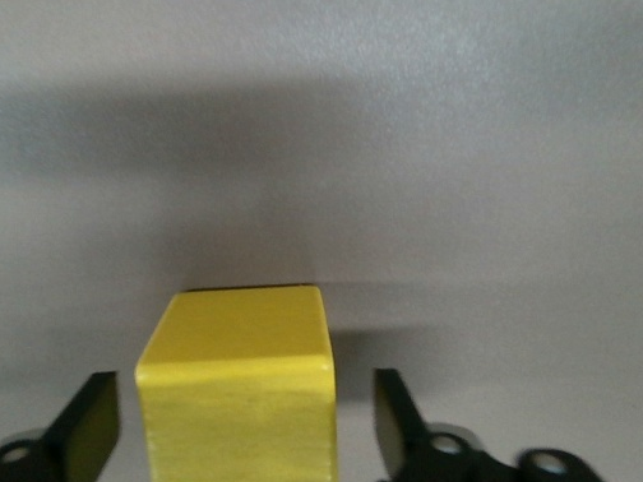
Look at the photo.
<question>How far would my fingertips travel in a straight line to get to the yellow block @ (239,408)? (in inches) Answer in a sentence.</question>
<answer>The separation between the fingertips and the yellow block @ (239,408) measures 1.7 inches.</answer>
